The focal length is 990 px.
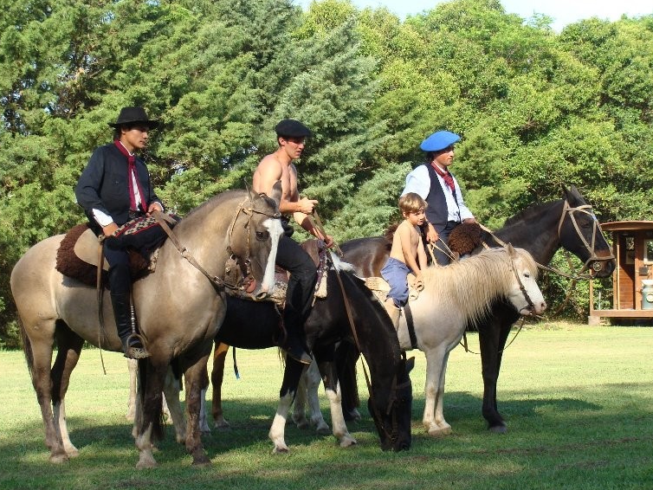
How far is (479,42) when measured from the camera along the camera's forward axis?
57939 millimetres

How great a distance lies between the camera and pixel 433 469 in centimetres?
786

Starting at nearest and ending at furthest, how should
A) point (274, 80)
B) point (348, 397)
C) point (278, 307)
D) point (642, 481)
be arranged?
1. point (642, 481)
2. point (278, 307)
3. point (348, 397)
4. point (274, 80)

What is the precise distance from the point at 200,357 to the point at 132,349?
66 cm

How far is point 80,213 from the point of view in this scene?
3091 centimetres

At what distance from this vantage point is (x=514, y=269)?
1044cm

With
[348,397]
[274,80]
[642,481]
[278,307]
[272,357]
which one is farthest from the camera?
[274,80]

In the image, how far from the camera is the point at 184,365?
8.77 metres

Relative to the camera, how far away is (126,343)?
8.33m

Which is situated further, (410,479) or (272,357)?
(272,357)

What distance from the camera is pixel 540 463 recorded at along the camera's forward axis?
26.3ft

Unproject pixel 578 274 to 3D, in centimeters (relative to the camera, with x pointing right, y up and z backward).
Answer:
(343, -41, -1350)

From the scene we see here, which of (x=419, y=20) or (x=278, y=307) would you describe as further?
(x=419, y=20)

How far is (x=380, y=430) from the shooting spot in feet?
29.7

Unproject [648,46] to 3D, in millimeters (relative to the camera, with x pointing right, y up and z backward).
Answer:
(17880, 11046, -55158)

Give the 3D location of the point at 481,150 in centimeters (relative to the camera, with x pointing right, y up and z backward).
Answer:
(703, 431, -4520)

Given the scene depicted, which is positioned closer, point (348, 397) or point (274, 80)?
point (348, 397)

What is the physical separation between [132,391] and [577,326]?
30393mm

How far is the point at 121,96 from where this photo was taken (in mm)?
32860

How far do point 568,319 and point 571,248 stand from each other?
33.9m

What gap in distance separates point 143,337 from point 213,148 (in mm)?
27756

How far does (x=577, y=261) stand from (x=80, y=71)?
22063 mm

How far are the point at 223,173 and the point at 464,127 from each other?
16293 mm
